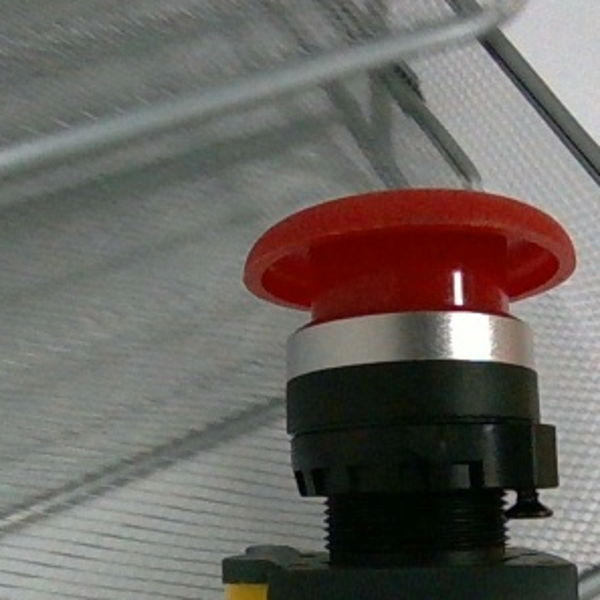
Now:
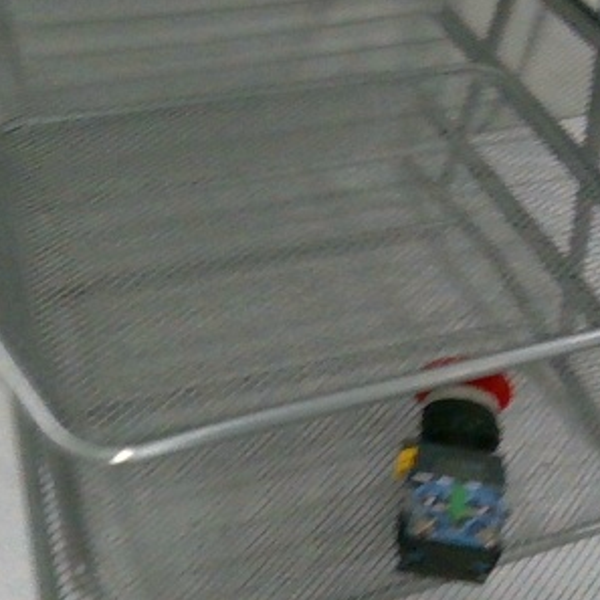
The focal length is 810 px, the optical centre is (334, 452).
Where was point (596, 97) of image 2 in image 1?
out of view
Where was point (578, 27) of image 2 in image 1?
out of view
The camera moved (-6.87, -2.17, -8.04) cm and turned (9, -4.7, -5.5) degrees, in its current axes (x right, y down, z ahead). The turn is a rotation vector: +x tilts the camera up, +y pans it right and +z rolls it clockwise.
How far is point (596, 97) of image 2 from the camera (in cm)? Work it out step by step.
In image 1: out of view, so can't triangulate
Depth ≈ 34.8 cm
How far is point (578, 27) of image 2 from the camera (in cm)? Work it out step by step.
In image 1: out of view, so can't triangulate
Depth ≈ 35.2 cm
